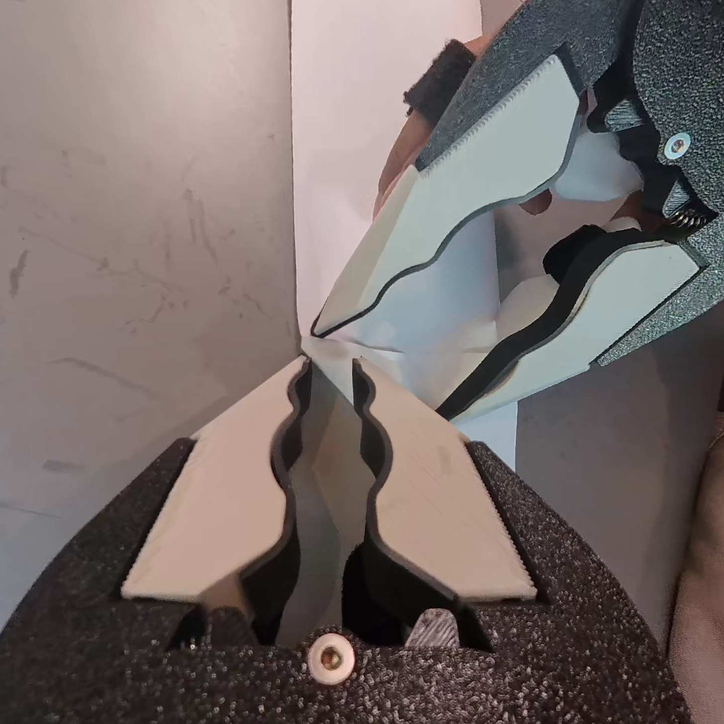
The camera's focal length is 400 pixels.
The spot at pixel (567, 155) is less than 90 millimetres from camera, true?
nope

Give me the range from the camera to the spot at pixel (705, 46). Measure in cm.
roughly 10.9 centimetres

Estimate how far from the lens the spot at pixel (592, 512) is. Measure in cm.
roughly 22.7 centimetres

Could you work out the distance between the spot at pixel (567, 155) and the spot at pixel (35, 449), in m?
roughly 0.169 metres

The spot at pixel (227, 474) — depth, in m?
roughly 0.082 metres

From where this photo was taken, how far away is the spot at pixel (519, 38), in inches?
roughly 4.4 inches

